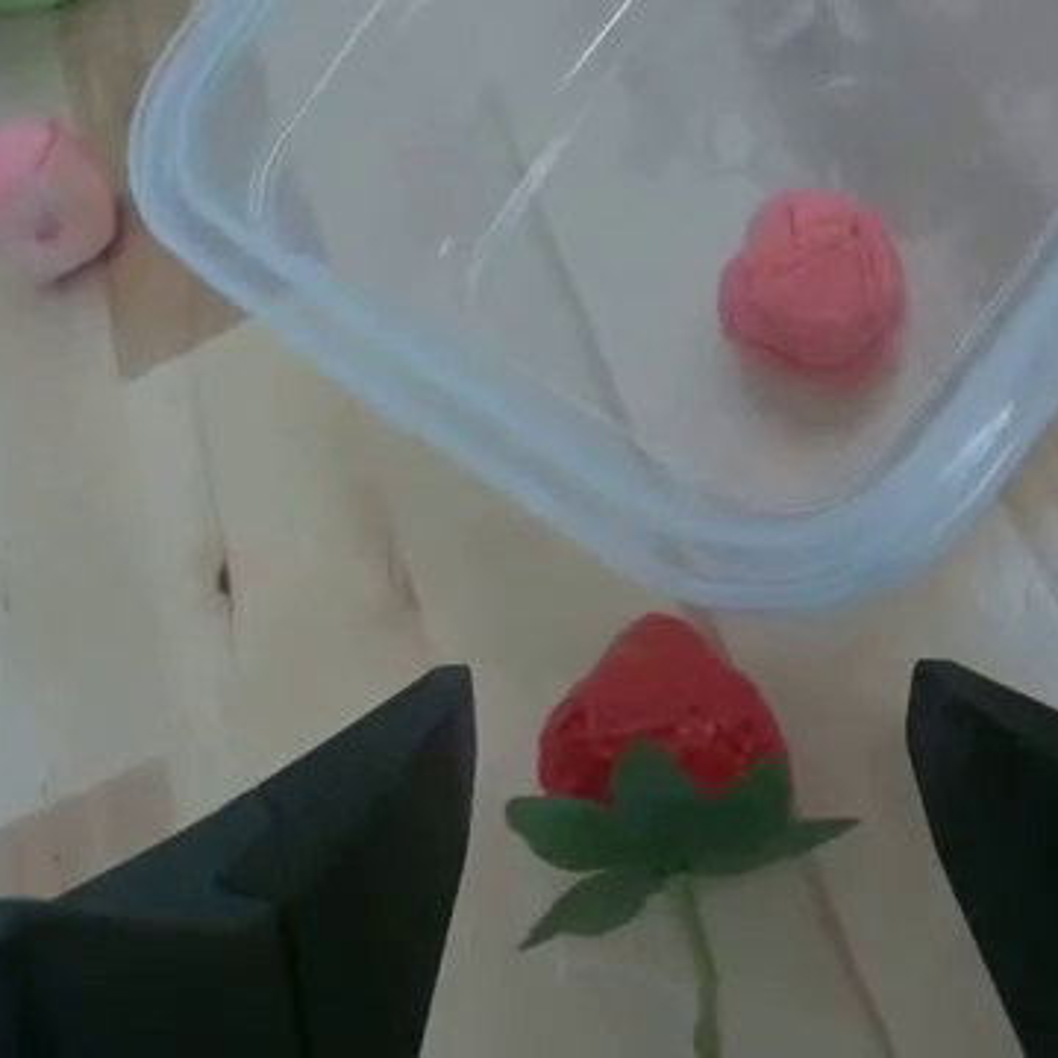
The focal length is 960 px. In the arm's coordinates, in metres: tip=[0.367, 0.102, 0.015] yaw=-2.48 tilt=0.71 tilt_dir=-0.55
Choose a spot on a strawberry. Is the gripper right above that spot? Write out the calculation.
Strawberry: pixel (659, 715)
Spot straight below the gripper: (708, 704)
Gap right in the image ~ -0.005 m
Gap up in the image ~ -0.002 m
Image right, in the arm's axes = (cos(yaw), sin(yaw)) = (cos(-2.48), sin(-2.48)) = (-0.789, -0.614)
Image up, in the arm's axes = (-sin(yaw), cos(yaw)) = (0.614, -0.789)
Move = gap right * image right + gap up * image up = -0.005 * (-0.789, -0.614) + (-0.002) * (0.614, -0.789) = (0.003, 0.005) m
Target = tip + move = (0.367, 0.102) + (0.003, 0.005) = (0.370, 0.107) m
Length of the move = sqrt(0.003**2 + 0.005**2) = 0.006 m
Lined up (within 0.02 m)? 0.006 < 0.02, so yes
